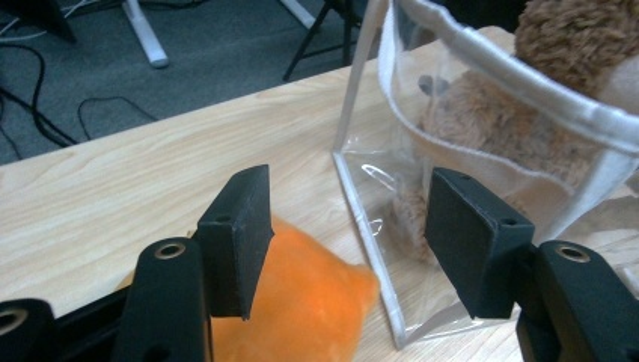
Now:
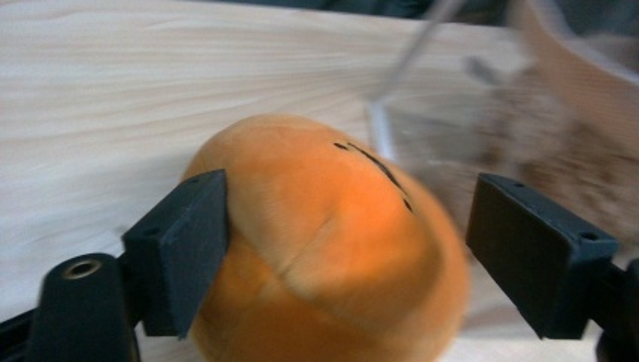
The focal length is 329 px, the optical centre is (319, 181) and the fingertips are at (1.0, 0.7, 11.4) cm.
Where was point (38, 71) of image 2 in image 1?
[78, 213]
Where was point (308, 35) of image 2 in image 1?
[271, 111]
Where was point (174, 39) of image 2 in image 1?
[166, 154]
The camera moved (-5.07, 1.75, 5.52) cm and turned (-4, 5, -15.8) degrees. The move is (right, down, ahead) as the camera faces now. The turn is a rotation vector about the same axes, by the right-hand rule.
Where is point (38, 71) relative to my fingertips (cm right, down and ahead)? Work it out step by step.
In image 1: (78, 213)
Lens distortion: small
With the camera's turn undone = (78, 213) rotated by (4, -5, 15.8) degrees = (34, 116)
Disparity in y = 116 - 71 = 45 px
Pixels from centre = 116 - 181 = -65 px
Depth = (focal length * move down - pixels from centre * move ahead) / disparity = (329 * 1.75 - (-65) * 5.52) / 45 = (575.75 - (-358.8)) / 45 = 934.55 / 45 = 20.8 cm
Right of the camera: about -18.0 cm
Down from the camera: about -7.0 cm
From the fingertips = (right, down, depth) - fingertips = (-18.0, -7.0, 20.8) - (1.0, 0.7, 11.4) = (-19.0, -7.7, 9.4) cm
Between the fingers? no
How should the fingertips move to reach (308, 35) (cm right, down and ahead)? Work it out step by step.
In image 1: (271, 111)
Lens distortion: small
With the camera's turn undone = (271, 111) rotated by (4, -5, 15.8) degrees = (265, 71)
Disparity in x = 265 - 308 = -43 px
Pixels from centre = 265 - 319 = -54 px
Depth = (focal length * move right - pixels from centre * move ahead) / disparity = (329 * (-5.07) - (-54) * 5.52) / (-43) = (-1668.03 - (-298.08)) / (-43) = -1369.95 / (-43) = 31.9 cm
Right of the camera = (x - centre x) * depth / focal length = (308 - 319) * 31.9 / 329 = -1.1 cm
Down from the camera = (y - centre y) * depth / focal length = (35 - 181) * 31.9 / 329 = -14.2 cm
From the fingertips = (right, down, depth) - fingertips = (-1.1, -14.2, 31.9) - (1.0, 0.7, 11.4) = (-2.1, -14.9, 20.5) cm
Between the fingers? no
